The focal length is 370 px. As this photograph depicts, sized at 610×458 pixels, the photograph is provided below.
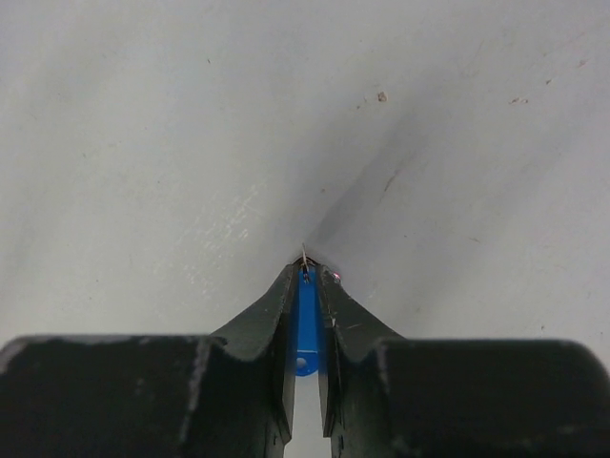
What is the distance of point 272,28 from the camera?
0.507 ft

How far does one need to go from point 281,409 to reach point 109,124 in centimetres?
13.7

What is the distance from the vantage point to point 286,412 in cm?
10.5

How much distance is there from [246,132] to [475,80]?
0.099 m

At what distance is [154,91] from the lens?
156mm

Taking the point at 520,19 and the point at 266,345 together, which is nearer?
the point at 266,345

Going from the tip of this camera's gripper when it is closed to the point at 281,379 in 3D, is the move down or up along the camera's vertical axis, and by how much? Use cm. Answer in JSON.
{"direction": "down", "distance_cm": 1.8}

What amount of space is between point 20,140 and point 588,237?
0.250 m

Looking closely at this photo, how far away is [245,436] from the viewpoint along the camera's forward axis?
0.059 meters

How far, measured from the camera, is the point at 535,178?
0.525 feet

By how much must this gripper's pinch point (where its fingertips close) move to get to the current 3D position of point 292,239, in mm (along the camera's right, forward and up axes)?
(-6, 12, 13)

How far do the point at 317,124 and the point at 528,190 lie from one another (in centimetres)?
9.6

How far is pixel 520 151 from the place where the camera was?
15.9cm

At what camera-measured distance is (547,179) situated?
0.525 ft

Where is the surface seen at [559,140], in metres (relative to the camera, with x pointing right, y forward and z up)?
(0.108, 0.159, 0.039)

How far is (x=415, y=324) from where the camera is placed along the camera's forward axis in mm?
165

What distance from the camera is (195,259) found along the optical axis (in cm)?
16.3

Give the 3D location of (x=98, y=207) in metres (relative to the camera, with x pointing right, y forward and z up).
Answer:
(-0.091, 0.160, 0.010)

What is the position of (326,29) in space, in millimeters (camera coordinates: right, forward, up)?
(7, 155, 84)

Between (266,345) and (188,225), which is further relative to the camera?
(188,225)

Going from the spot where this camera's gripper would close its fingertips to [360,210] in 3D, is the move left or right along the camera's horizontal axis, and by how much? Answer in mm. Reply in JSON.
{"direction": "right", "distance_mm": 23}

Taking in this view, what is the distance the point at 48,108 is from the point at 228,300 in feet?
0.368

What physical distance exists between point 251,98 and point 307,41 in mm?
33

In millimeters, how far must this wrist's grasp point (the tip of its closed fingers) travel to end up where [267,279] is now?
22

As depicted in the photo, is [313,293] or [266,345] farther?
[313,293]
